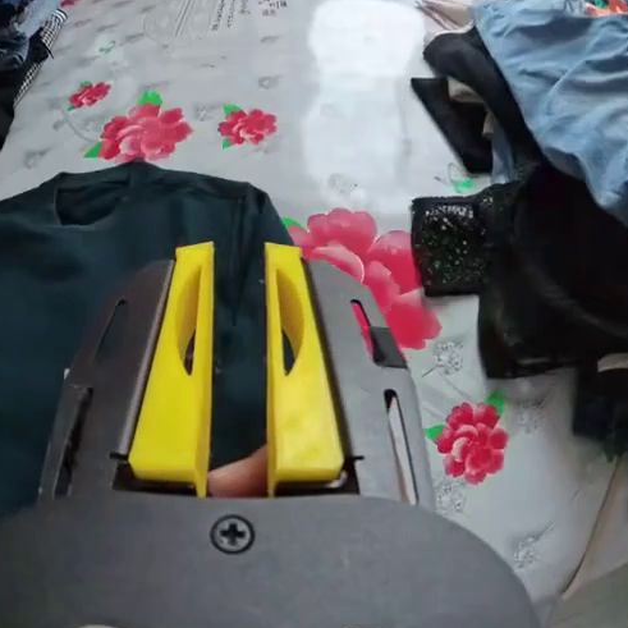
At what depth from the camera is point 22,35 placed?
0.447m

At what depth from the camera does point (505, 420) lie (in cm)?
44.3

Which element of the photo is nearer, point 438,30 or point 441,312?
point 441,312

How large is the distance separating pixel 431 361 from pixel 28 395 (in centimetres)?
53.6

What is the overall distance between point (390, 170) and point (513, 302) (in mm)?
275

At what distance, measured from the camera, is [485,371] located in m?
0.458

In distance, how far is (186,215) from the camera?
472 mm

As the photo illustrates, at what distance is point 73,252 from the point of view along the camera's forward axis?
0.442 meters

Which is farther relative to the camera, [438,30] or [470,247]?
[438,30]

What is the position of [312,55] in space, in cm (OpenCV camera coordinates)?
(2.6, -54.7, 64.9)

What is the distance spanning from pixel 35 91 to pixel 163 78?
1.231 feet

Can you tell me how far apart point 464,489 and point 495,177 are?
473 mm

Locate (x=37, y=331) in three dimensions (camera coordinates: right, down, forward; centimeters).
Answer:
(-38.1, 3.9, 40.2)

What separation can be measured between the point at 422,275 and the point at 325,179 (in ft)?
0.681

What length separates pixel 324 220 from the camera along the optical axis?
511 mm

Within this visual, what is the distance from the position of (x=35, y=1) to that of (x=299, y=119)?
2.554ft

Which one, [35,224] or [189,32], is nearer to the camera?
[35,224]

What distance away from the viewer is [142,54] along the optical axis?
0.638 meters

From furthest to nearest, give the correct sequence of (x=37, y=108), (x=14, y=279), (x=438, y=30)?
(x=438, y=30) → (x=37, y=108) → (x=14, y=279)

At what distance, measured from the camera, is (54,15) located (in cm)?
61.3

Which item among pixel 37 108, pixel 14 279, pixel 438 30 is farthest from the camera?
pixel 438 30

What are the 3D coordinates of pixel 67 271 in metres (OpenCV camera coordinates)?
(-0.354, -0.053, 0.431)

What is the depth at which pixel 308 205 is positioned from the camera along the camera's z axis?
1.699ft
